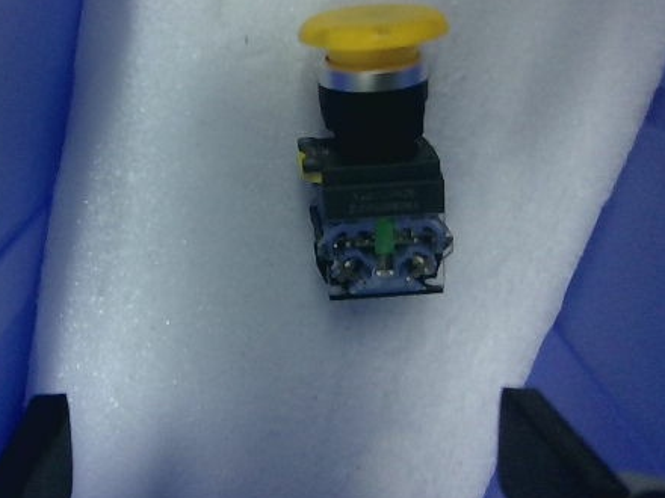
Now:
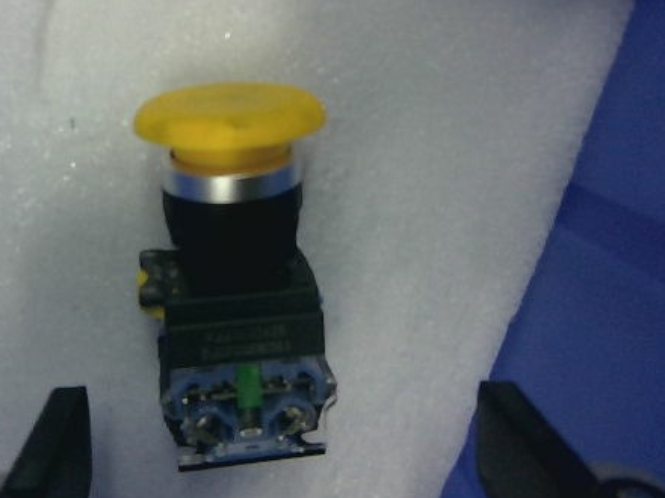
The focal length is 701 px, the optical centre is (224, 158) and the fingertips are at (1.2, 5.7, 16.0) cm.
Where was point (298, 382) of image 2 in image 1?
[423, 235]
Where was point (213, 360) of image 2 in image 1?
[358, 214]
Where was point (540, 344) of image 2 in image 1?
[628, 226]
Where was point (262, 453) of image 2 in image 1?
[393, 289]
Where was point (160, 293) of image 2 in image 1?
[318, 163]
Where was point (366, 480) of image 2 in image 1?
[475, 334]
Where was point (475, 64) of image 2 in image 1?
out of view
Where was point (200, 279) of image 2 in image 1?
[348, 154]
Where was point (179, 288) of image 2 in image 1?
[331, 161]
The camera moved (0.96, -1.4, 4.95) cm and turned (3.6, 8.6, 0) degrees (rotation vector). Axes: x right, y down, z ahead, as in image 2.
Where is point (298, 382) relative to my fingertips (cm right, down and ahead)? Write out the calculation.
In image 1: (423, 235)
Lens distortion: small
Corrected for the turn = (423, 235) rotated by (-3.6, -8.6, 0) degrees = (314, 277)
Parallax in y = 277 - 382 = -105 px
Pixels from centre = 277 - 158 = 119 px
Depth = (focal length * move down - pixels from centre * move ahead) / parallax = (701 * (-1.4) - 119 * 4.95) / (-105) = (-981.4 - 589.05) / (-105) = -1570.45 / (-105) = 15.0 cm
Right of the camera = (x - centre x) * depth / focal length = (298 - 224) * 15.0 / 701 = 1.6 cm
Down from the camera = (y - centre y) * depth / focal length = (382 - 158) * 15.0 / 701 = 4.8 cm
From the fingertips = (right, down, depth) - fingertips = (1.6, 4.8, 15.0) - (1.2, 5.7, 16.0) = (0.4, -0.9, -1.0) cm
Is that point where the fingertips would close? maybe
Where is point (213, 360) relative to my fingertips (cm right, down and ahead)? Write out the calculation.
In image 1: (358, 214)
Lens distortion: small
Corrected for the turn = (358, 214) rotated by (-3.6, -8.6, 0) degrees = (252, 257)
Parallax in y = 257 - 360 = -103 px
Pixels from centre = 257 - 158 = 99 px
Depth = (focal length * move down - pixels from centre * move ahead) / parallax = (701 * (-1.4) - 99 * 4.95) / (-103) = (-981.4 - 490.05) / (-103) = -1471.45 / (-103) = 14.3 cm
Right of the camera = (x - centre x) * depth / focal length = (213 - 224) * 14.3 / 701 = -0.2 cm
Down from the camera = (y - centre y) * depth / focal length = (360 - 158) * 14.3 / 701 = 4.1 cm
From the fingertips = (right, down, depth) - fingertips = (-0.2, 4.1, 14.3) - (1.2, 5.7, 16.0) = (-1.4, -1.6, -1.7) cm
Is that point where the fingertips would close? no
